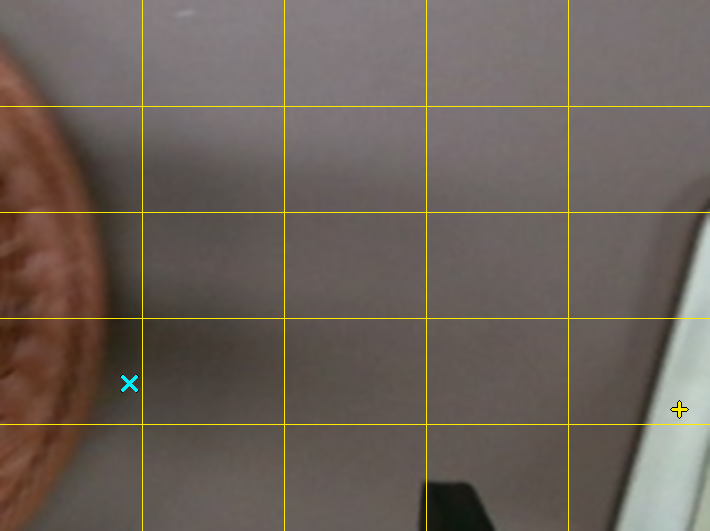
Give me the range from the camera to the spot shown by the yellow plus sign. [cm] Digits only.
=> 50.7
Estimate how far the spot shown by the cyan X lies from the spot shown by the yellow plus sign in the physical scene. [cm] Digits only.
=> 25.3
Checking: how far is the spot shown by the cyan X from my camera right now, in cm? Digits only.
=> 47.0
